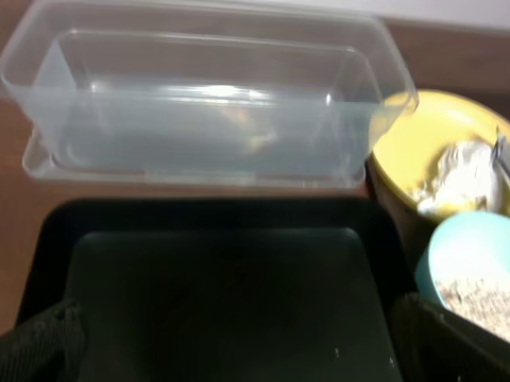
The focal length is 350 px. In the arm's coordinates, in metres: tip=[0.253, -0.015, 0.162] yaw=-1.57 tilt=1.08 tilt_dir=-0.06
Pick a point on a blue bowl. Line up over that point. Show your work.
Blue bowl: pixel (483, 244)
Where the gripper would land: below the picture
Error right in the picture ≈ 0.224 m
Error up in the picture ≈ 0.103 m
Picture right, in the arm's axes = (cos(yaw), sin(yaw)) = (cos(-1.57), sin(-1.57)) = (0.001, -1.000)
Picture up, in the arm's axes = (-sin(yaw), cos(yaw)) = (1.000, 0.001)
Move = error right × picture right + error up × picture up = 0.224 × (0.001, -1.000) + 0.103 × (1.000, 0.001) = (0.103, -0.224) m
Goal = tip + move = (0.253, -0.015) + (0.103, -0.224) = (0.356, -0.239) m
Distance to move = √(0.103² + (-0.224)²) = 0.247 m
Lined up before the move (within 0.02 m)? 0.247 ≥ 0.02, so no
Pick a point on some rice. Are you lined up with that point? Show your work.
Rice: pixel (488, 300)
Where the gripper would land: below the picture
Error right in the picture ≈ 0.218 m
Error up in the picture ≈ 0.060 m
Picture right, in the arm's axes = (cos(yaw), sin(yaw)) = (cos(-1.57), sin(-1.57)) = (0.001, -1.000)
Picture up, in the arm's axes = (-sin(yaw), cos(yaw)) = (1.000, 0.001)
Move = error right × picture right + error up × picture up = 0.218 × (0.001, -1.000) + 0.060 × (1.000, 0.001) = (0.060, -0.218) m
Goal = tip + move = (0.253, -0.015) + (0.060, -0.218) = (0.313, -0.233) m
Distance to move = √(0.060² + (-0.218)²) = 0.226 m
Lined up (within 0.02 m)? 0.226 ≥ 0.02, so no
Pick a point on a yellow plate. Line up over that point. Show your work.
Yellow plate: pixel (451, 120)
Where the gripper would land: below the picture
Error right in the picture ≈ 0.271 m
Error up in the picture ≈ 0.275 m
Picture right, in the arm's axes = (cos(yaw), sin(yaw)) = (cos(-1.57), sin(-1.57)) = (0.001, -1.000)
Picture up, in the arm's axes = (-sin(yaw), cos(yaw)) = (1.000, 0.001)
Move = error right × picture right + error up × picture up = 0.271 × (0.001, -1.000) + 0.275 × (1.000, 0.001) = (0.275, -0.271) m
Goal = tip + move = (0.253, -0.015) + (0.275, -0.271) = (0.528, -0.286) m
Distance to move = √(0.275² + (-0.271)²) = 0.386 m
Lined up before the move (within 0.02 m)? 0.386 ≥ 0.02, so no
